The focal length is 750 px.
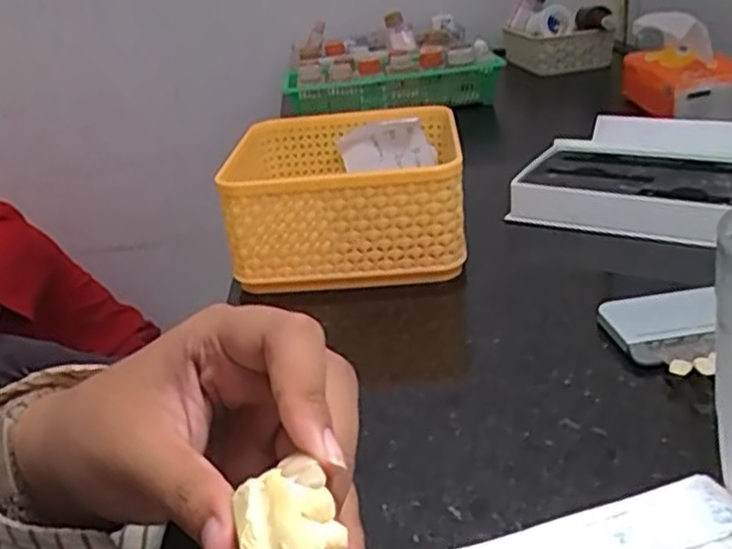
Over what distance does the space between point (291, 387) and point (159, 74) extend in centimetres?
140.9

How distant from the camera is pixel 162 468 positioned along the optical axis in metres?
0.207

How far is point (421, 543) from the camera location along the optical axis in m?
0.239

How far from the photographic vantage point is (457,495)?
256 mm

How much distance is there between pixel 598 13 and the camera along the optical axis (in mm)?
1107

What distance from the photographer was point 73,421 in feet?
0.777

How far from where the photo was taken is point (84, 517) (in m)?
0.260

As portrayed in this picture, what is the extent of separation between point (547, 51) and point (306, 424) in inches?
41.01

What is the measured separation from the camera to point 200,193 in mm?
1512

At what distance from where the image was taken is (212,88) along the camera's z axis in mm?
1407

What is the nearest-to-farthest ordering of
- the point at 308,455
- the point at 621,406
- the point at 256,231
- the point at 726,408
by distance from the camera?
the point at 308,455, the point at 726,408, the point at 621,406, the point at 256,231

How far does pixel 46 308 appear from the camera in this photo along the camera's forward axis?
1.165 meters

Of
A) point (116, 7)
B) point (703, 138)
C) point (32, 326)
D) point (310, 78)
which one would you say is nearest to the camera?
point (703, 138)

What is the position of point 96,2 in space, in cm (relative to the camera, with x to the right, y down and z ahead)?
(-53.7, -54.2, 149.7)

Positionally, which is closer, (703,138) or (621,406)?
(621,406)

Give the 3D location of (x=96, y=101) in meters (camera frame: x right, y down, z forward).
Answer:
(-0.561, -0.360, 1.565)

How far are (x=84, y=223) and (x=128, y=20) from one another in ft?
1.452

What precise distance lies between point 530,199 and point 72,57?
137.2 cm

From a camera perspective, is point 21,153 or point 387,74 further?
point 21,153

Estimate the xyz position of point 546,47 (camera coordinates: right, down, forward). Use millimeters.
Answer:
(268, -337, 1115)

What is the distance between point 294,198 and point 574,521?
22.4 centimetres

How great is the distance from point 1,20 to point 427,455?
5.335ft

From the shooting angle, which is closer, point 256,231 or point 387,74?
point 256,231
